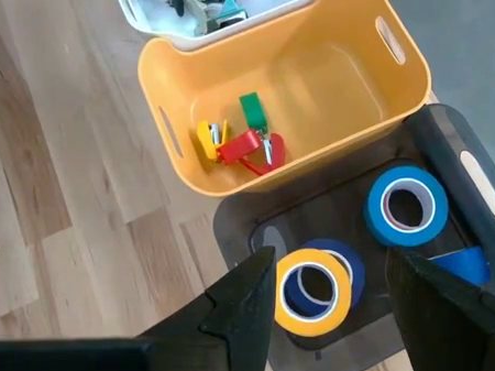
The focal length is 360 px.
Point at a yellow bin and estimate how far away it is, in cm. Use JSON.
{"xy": [307, 76], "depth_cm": 35.3}
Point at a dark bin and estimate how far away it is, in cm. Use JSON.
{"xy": [484, 198], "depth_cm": 27.1}
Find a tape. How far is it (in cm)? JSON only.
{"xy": [310, 288], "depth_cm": 28.5}
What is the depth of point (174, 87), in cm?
31.1
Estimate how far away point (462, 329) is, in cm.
6.5
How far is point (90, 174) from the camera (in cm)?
33.2
